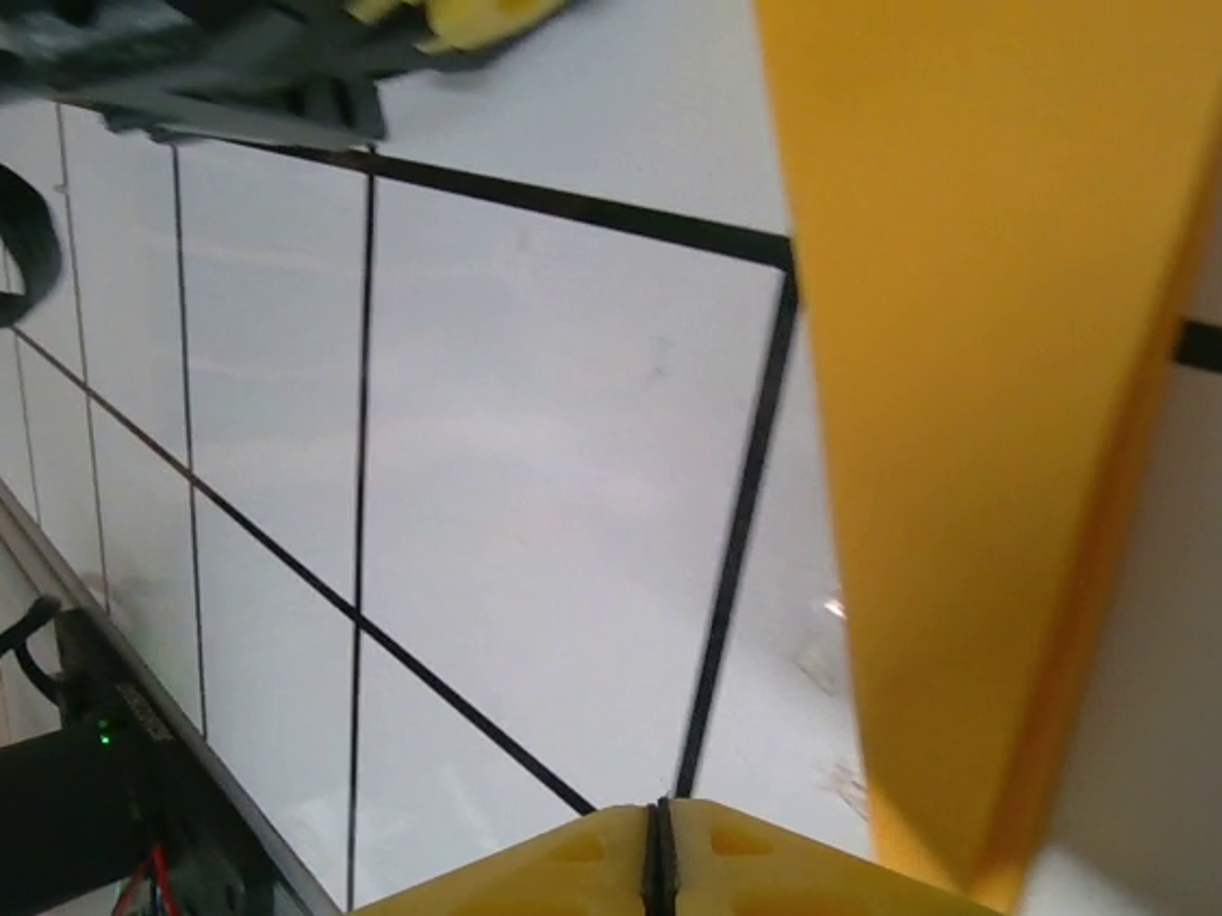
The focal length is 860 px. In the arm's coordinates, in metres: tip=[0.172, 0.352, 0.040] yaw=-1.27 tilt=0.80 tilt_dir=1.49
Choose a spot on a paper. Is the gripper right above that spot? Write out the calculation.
Paper: at (988, 437)
Spot straight below the gripper: (825, 748)
Error right in the picture ~ 0.022 m
Error up in the picture ~ 0.043 m
Picture right, in the arm's axes = (cos(yaw), sin(yaw)) = (cos(-1.27), sin(-1.27)) = (0.296, -0.955)
Picture up, in the arm's axes = (-sin(yaw), cos(yaw)) = (0.955, 0.296)
Move = error right * picture right + error up * picture up = 0.022 * (0.296, -0.955) + 0.043 * (0.955, 0.296) = (0.048, -0.008) m
New position = tip + move = (0.172, 0.352) + (0.048, -0.008) = (0.220, 0.344) m
Length of the move = sqrt(0.048**2 + (-0.008)**2) = 0.049 m
Lined up (within 0.02 m)? 0.049 >= 0.02, so no
